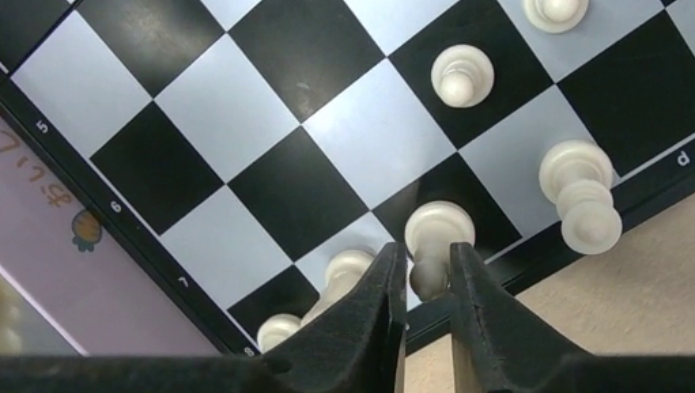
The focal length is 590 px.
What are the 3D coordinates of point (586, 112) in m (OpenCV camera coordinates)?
(0.062, -0.022, 0.146)

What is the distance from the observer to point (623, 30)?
0.449 feet

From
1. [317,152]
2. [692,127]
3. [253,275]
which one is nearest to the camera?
[692,127]

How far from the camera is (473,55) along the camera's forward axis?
0.145 metres

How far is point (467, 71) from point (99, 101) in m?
0.109

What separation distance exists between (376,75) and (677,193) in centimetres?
8.7

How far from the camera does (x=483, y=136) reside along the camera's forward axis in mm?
156

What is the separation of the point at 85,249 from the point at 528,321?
15.0 centimetres

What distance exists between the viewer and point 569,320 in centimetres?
18.7

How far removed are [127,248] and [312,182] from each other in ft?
0.229

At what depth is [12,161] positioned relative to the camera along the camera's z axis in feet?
0.632

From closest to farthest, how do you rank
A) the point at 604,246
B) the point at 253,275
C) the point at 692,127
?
the point at 604,246, the point at 692,127, the point at 253,275

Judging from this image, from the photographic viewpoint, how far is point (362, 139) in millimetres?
166

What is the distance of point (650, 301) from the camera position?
177 millimetres

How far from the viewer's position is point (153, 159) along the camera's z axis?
187 mm

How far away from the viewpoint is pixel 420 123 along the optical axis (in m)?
0.160

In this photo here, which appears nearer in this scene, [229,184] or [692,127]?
[692,127]

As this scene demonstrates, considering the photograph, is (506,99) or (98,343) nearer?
(506,99)

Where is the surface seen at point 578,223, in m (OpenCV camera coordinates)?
(0.049, 0.006, 0.120)

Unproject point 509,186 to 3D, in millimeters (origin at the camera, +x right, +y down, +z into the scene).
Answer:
(45, -3, 159)

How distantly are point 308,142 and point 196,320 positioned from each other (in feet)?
0.255

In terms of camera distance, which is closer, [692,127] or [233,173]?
[692,127]

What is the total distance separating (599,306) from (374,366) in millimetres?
130
